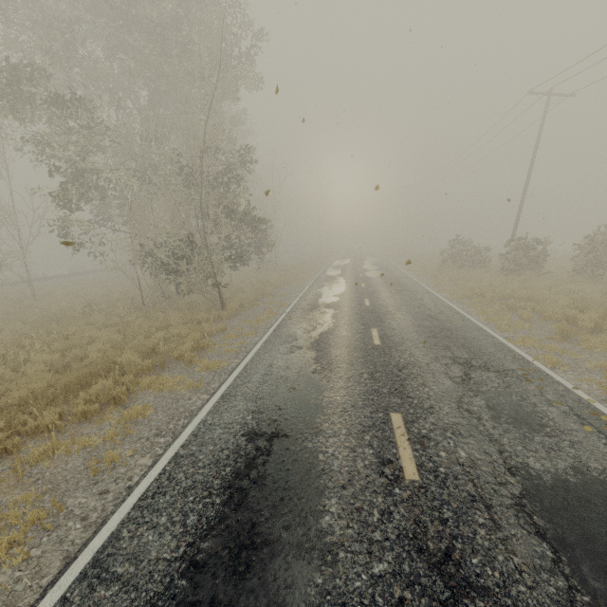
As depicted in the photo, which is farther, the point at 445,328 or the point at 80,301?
the point at 80,301

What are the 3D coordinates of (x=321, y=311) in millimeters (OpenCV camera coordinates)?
(755, 347, 13062)

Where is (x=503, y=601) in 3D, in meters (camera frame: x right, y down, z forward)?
(1.69, 2.53, 2.58)

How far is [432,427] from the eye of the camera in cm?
491

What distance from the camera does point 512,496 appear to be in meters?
3.59

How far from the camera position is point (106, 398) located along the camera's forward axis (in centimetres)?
685

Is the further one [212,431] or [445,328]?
[445,328]

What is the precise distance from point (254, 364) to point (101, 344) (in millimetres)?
5402

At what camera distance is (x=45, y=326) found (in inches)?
511

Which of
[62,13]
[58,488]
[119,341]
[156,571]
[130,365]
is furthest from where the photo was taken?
[62,13]

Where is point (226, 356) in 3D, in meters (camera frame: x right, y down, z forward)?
(-2.35, 1.60, 9.24)

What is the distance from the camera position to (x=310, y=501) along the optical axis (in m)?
3.68

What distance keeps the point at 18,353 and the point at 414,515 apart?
11.3 meters

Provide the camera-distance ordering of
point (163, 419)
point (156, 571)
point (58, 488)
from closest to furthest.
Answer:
point (156, 571) < point (58, 488) < point (163, 419)

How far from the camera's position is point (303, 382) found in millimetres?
6727

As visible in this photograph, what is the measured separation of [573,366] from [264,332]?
29.2 ft

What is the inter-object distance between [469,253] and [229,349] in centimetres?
2145

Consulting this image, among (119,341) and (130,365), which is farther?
(119,341)

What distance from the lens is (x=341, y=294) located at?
16422 millimetres

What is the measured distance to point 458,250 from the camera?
24.6 meters

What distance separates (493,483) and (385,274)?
67.7ft

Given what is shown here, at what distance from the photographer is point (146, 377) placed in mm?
7570

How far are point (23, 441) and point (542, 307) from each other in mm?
15858
